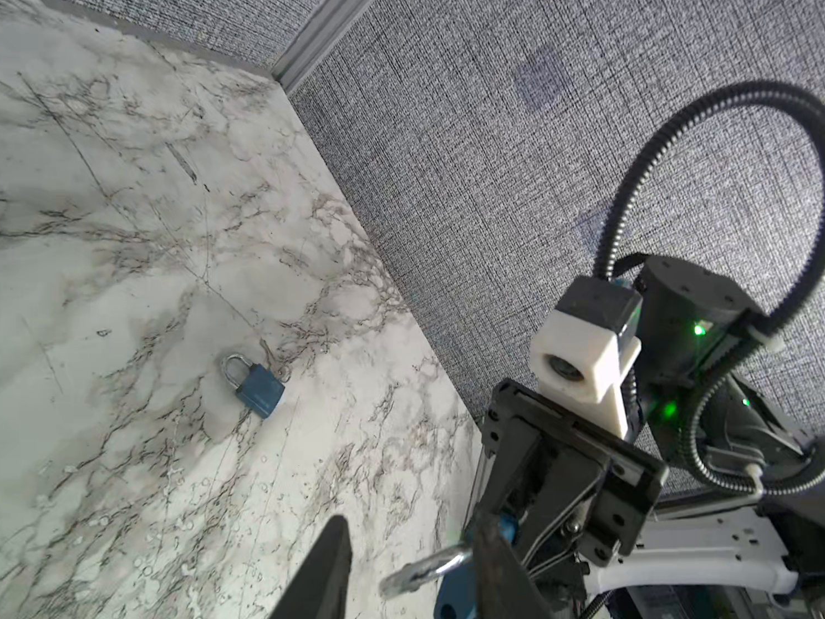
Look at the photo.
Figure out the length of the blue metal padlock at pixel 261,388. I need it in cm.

6.2 cm

